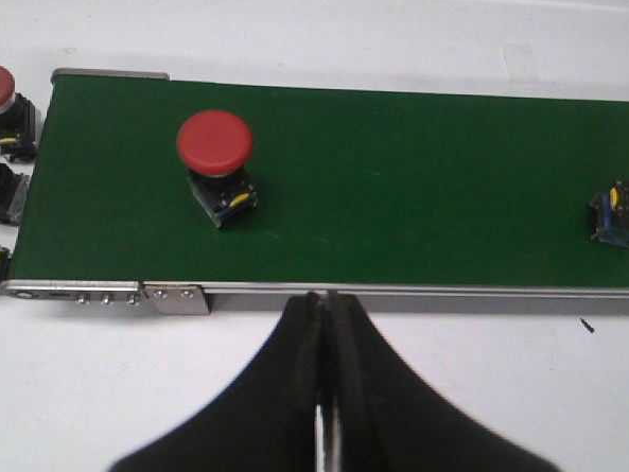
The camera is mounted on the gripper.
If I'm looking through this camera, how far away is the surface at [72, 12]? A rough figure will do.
0.46 m.

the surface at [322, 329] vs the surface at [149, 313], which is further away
The surface at [149, 313].

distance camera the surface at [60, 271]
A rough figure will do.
0.30 m.

